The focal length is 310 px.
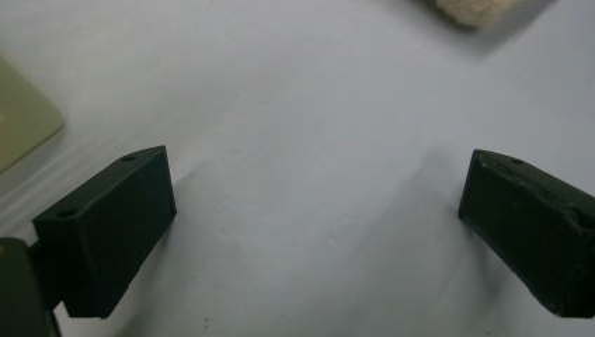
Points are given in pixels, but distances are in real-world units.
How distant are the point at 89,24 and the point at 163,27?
0.03 metres

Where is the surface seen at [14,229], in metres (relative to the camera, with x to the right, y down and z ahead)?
(-0.087, 0.019, 0.093)

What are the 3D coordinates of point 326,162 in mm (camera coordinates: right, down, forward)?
(10, -2, 105)

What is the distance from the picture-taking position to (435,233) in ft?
0.31

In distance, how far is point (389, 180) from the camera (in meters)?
0.10

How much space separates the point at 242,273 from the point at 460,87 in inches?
4.25

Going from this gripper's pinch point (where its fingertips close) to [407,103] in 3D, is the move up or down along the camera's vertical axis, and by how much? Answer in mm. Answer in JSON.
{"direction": "up", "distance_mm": 27}

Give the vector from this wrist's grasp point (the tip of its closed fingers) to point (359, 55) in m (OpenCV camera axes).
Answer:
(0.016, -0.049, 0.014)

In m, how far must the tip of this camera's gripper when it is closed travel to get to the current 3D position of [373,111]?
0.03

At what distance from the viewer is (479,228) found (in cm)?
8.0

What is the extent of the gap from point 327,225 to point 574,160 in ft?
0.31

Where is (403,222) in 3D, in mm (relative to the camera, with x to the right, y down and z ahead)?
(34, 17, 97)

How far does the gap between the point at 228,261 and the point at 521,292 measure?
0.09 m

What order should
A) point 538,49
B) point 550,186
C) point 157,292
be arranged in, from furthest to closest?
point 538,49 → point 157,292 → point 550,186

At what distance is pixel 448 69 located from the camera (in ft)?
0.41

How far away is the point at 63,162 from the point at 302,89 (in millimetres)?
87

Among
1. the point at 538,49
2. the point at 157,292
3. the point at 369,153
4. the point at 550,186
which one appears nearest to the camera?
the point at 550,186

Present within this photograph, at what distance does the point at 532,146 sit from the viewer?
0.11 metres

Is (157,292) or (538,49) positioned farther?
(538,49)

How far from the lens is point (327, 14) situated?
0.14 metres

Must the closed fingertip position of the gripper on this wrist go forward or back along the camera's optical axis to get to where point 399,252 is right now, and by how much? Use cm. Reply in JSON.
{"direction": "back", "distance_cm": 1.8}

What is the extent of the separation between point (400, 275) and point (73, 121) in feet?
0.40

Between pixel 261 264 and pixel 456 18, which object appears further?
pixel 456 18

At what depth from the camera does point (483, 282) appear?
0.09 metres

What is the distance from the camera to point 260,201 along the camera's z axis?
98 mm

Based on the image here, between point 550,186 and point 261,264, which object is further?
point 261,264

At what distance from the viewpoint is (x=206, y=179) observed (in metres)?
0.10
